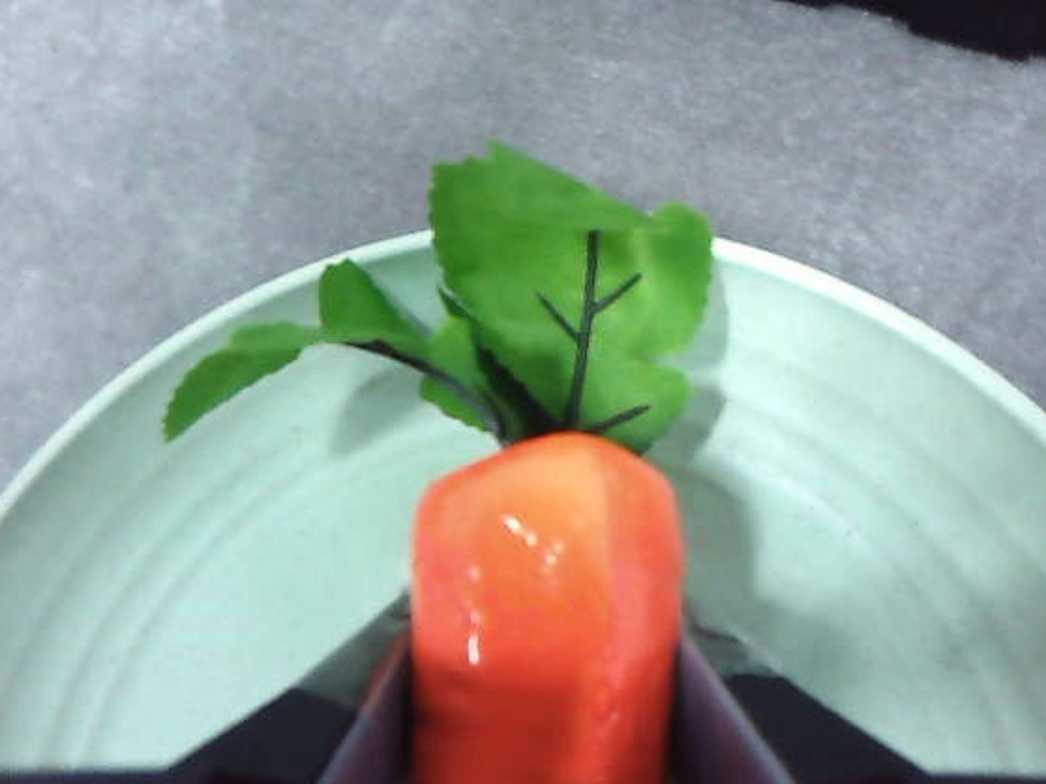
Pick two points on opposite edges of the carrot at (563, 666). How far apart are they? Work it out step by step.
True size: about 3.2 cm
Edges: (413, 666), (672, 666)
Apparent size = 672 - 413 = 259 px
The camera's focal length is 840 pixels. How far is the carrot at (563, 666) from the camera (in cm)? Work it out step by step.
Distance from the camera = focal length * true size / apparent size = 840 * 3.2 / 259 = 10.4 cm
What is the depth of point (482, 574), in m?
0.100
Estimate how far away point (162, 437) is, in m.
0.149
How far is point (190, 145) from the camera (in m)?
0.198
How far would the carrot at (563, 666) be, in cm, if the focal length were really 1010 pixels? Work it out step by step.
Distance from the camera = focal length * true size / apparent size = 1010 * 3.2 / 259 = 12.5 cm
